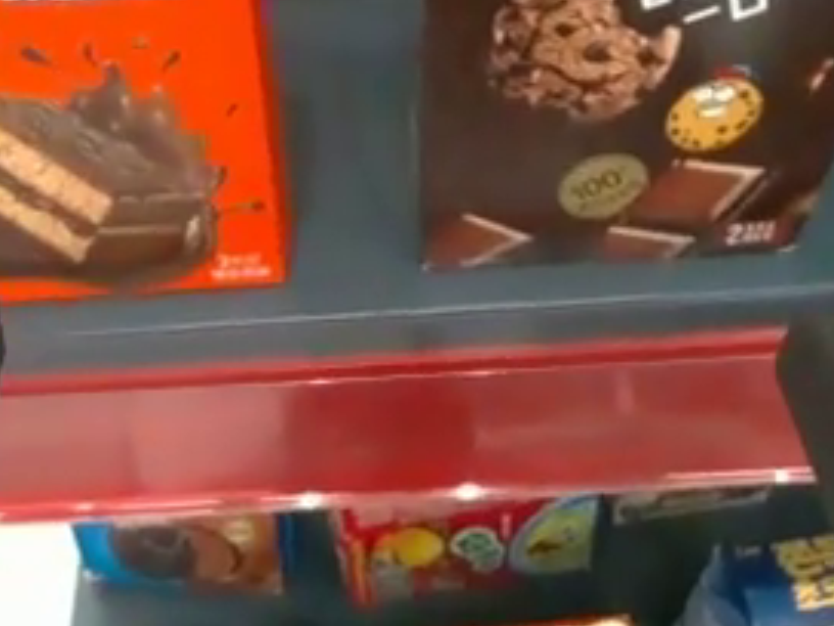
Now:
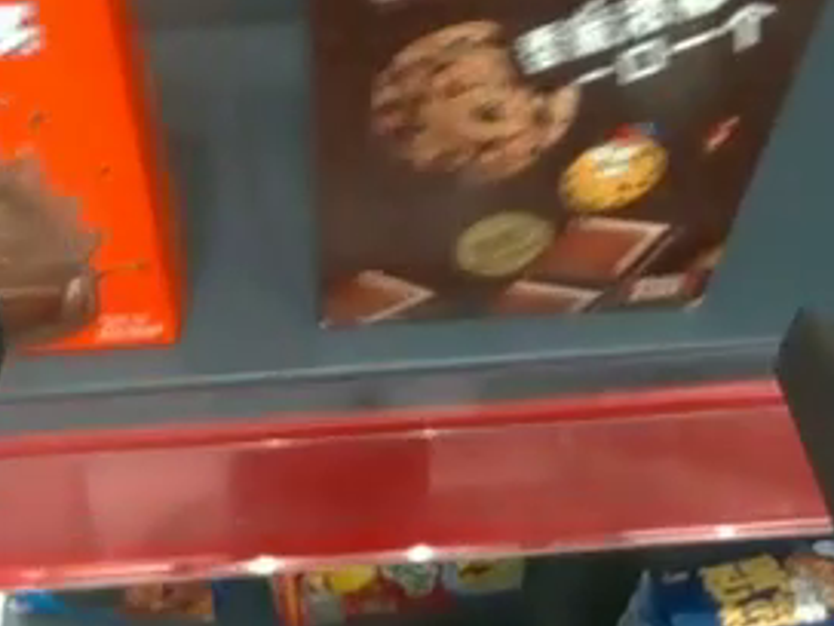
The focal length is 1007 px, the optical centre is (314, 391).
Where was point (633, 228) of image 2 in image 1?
[729, 171]
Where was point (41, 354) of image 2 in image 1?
[155, 294]
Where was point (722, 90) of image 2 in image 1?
[822, 31]
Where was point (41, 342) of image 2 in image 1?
[156, 282]
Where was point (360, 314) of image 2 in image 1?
[461, 257]
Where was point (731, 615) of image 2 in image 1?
[805, 589]
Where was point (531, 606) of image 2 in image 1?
[600, 582]
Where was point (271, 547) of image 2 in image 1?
[371, 481]
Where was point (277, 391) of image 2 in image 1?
[381, 328]
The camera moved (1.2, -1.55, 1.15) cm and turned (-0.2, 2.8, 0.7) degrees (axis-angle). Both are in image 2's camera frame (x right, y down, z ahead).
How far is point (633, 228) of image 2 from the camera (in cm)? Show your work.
In image 1: (729, 171)
Lens distortion: small
Corrected for the turn = (729, 171) rotated by (0.2, -2.8, -0.7) degrees = (670, 167)
Disparity in y = 167 - 228 = -61 px
Pixels from centre = 167 - 391 = -224 px
Depth = (focal length × move down - pixels from centre × move ahead) / disparity = (1007 × (-1.55) - (-224) × 1.15) / (-61) = (-1560.85 - (-257.6)) / (-61) = -1303.25 / (-61) = 21.4 cm
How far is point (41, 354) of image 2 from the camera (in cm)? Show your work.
In image 1: (155, 294)
Lens distortion: small
Corrected for the turn = (155, 294) rotated by (0.2, -2.8, -0.7) degrees = (103, 292)
Disparity in x = 103 - 41 = 62 px
Pixels from centre = 103 - 314 = -211 px
Depth = (focal length × move right - pixels from centre × move ahead) / disparity = (1007 × 1.2 - (-211) × 1.15) / 62 = (1208.4 - (-242.65)) / 62 = 1451.05 / 62 = 23.4 cm
